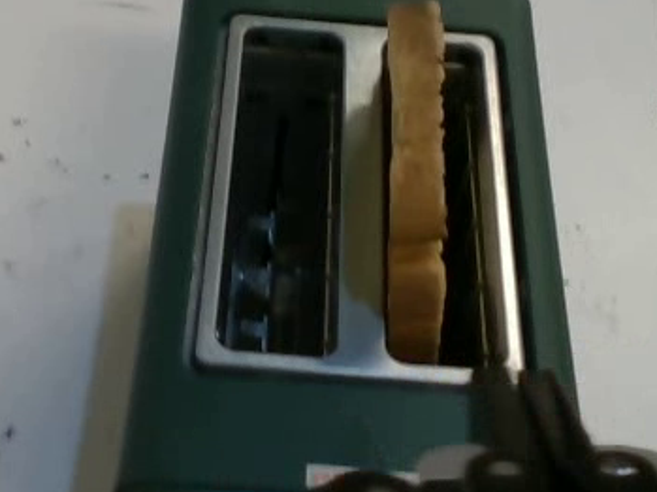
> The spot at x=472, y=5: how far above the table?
approximately 15.9 centimetres
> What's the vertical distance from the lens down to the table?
approximately 42.9 centimetres
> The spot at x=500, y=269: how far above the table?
approximately 15.7 centimetres
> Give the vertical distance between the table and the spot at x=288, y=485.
approximately 15.9 centimetres
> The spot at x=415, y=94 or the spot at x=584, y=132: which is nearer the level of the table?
the spot at x=584, y=132
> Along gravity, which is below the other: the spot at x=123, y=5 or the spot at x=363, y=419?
the spot at x=123, y=5
